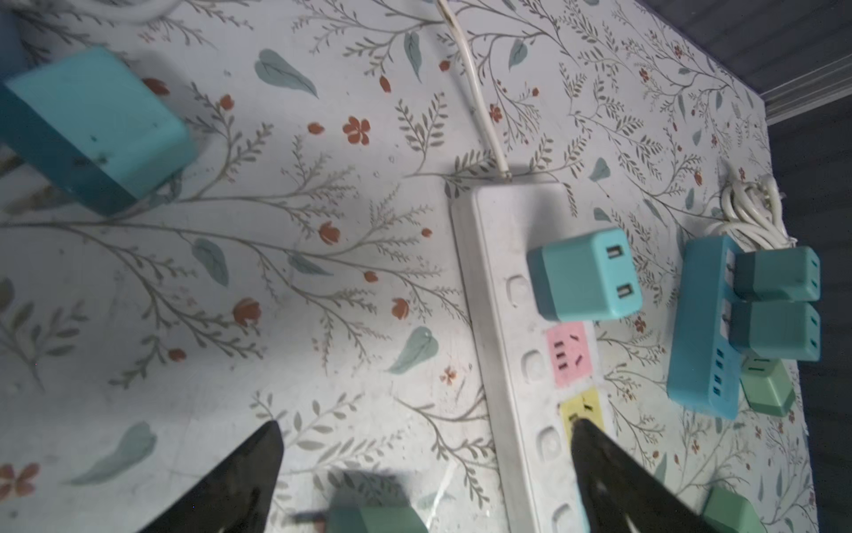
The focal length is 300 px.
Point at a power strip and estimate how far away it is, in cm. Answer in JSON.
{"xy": [539, 365], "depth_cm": 17.3}
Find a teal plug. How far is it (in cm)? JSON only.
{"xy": [773, 274], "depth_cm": 26.4}
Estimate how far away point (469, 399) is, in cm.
18.8
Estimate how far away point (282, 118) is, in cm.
15.9
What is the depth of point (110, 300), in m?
0.122
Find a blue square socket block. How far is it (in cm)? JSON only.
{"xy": [705, 358], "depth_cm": 26.0}
